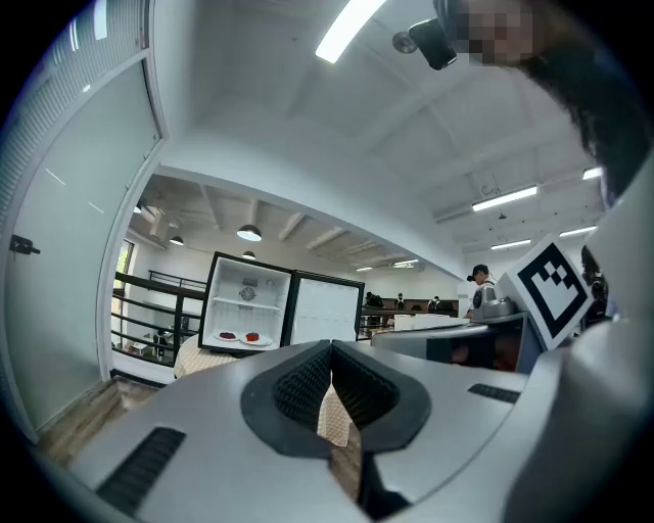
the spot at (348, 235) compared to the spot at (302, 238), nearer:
spot at (348, 235)
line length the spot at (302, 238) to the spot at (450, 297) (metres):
5.7
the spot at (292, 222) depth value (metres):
4.6
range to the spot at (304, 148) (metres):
2.0
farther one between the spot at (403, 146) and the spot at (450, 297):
spot at (450, 297)
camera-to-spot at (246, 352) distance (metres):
0.6
